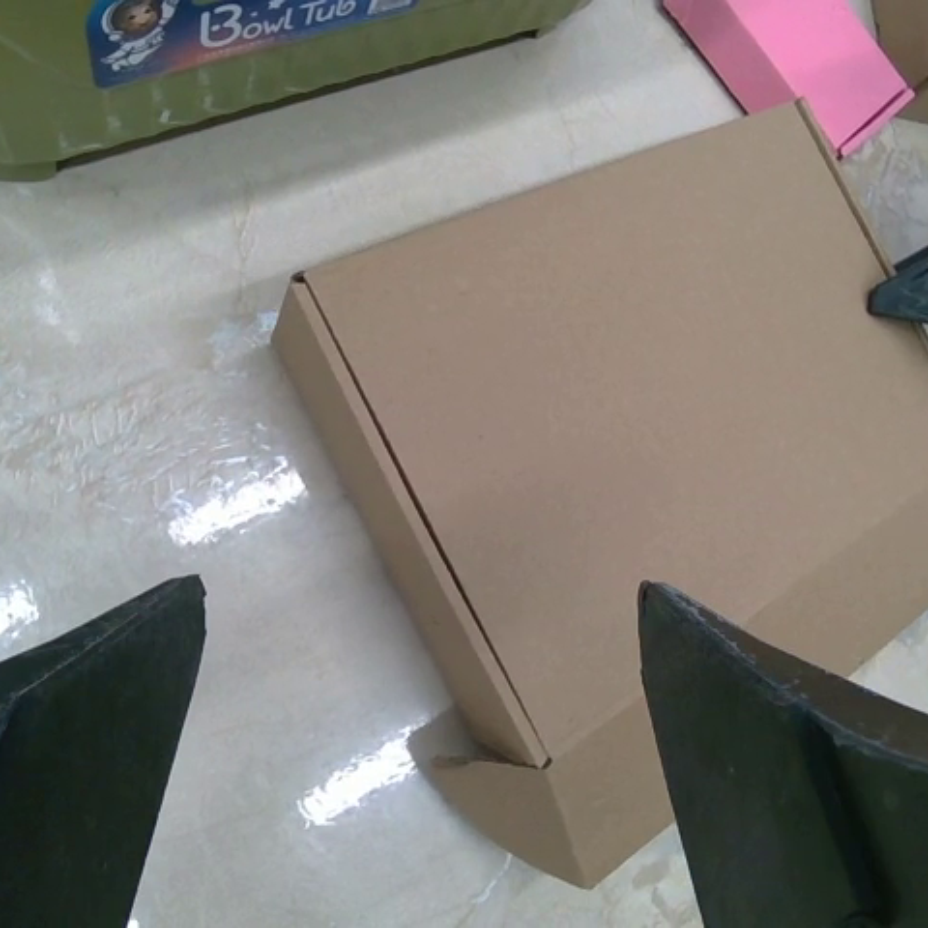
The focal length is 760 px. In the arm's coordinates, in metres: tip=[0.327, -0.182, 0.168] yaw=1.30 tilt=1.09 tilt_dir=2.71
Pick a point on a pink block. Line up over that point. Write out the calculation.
Pink block: at (780, 53)
Spot straight below the gripper: (312, 617)
Gap right in the image ≈ 0.227 m
Gap up in the image ≈ 0.295 m
Image right, in the arm's axes = (cos(yaw), sin(yaw)) = (cos(1.30), sin(1.30)) = (0.267, 0.964)
Image up, in the arm's axes = (-sin(yaw), cos(yaw)) = (-0.964, 0.267)
Move = gap right * image right + gap up * image up = 0.227 * (0.267, 0.964) + 0.295 * (-0.964, 0.267) = (-0.224, 0.298) m
Target = tip + move = (0.327, -0.182) + (-0.224, 0.298) = (0.103, 0.116) m
Length of the move = sqrt((-0.224)^2 + 0.298^2) = 0.373 m
Lined up to begin with (within 0.02 m)? 0.373 >= 0.02, so no
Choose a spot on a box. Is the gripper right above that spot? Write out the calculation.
Box: at (604, 381)
Spot straight below the gripper: (312, 617)
Gap right in the image ≈ 0.095 m
Gap up in the image ≈ 0.085 m
Image right, in the arm's axes = (cos(yaw), sin(yaw)) = (cos(1.30), sin(1.30)) = (0.267, 0.964)
Image up, in the arm's axes = (-sin(yaw), cos(yaw)) = (-0.964, 0.267)
Move = gap right * image right + gap up * image up = 0.095 * (0.267, 0.964) + 0.085 * (-0.964, 0.267) = (-0.057, 0.114) m
Target = tip + move = (0.327, -0.182) + (-0.057, 0.114) = (0.270, -0.068) m
Length of the move = sqrt((-0.057)^2 + 0.114^2) = 0.127 m
Lined up (within 0.02 m)? 0.127 >= 0.02, so no
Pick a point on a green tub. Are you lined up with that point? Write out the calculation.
Green tub: at (2, 87)
Spot straight below the gripper: (312, 617)
Gap right in the image ≈ -0.108 m
Gap up in the image ≈ 0.149 m
Image right, in the arm's axes = (cos(yaw), sin(yaw)) = (cos(1.30), sin(1.30)) = (0.267, 0.964)
Image up, in the arm's axes = (-sin(yaw), cos(yaw)) = (-0.964, 0.267)
Move = gap right * image right + gap up * image up = -0.108 * (0.267, 0.964) + 0.149 * (-0.964, 0.267) = (-0.172, -0.064) m
Target = tip + move = (0.327, -0.182) + (-0.172, -0.064) = (0.155, -0.246) m
Length of the move = sqrt((-0.172)^2 + (-0.064)^2) = 0.184 m
Lined up (within 0.02 m)? 0.184 >= 0.02, so no
